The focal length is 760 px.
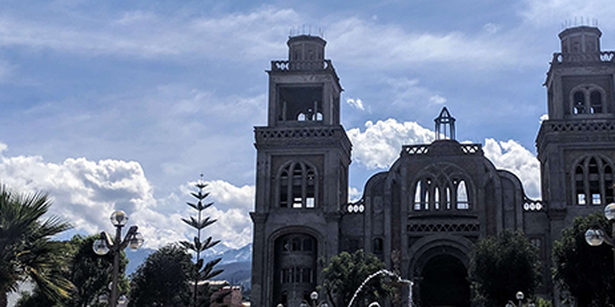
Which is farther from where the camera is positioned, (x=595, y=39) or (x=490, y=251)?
(x=595, y=39)

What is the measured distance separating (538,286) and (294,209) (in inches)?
818

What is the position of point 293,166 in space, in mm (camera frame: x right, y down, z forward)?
(-1162, 1160, 65915)

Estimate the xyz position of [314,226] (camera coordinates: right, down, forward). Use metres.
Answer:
(0.63, 6.06, 63.08)

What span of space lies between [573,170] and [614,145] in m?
3.93

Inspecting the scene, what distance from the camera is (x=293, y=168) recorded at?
6591cm

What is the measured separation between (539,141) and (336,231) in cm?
1988

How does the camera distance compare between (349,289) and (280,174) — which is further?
(280,174)

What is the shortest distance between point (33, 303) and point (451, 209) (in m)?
34.3

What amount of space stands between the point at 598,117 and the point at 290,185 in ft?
86.6

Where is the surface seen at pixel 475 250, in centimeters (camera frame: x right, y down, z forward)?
(1222, 705, 5444)

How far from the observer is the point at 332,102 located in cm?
6767

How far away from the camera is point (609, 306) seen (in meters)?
47.0

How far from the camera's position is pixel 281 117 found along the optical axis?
2720 inches

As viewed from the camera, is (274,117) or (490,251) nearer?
(490,251)

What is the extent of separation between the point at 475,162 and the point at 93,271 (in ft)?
105

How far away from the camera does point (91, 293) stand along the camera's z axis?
6066 centimetres

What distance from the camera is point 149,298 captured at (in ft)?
214

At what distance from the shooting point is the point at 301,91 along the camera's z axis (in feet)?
231

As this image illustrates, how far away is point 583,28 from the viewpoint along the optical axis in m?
64.8

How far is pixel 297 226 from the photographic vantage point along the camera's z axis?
6319 cm
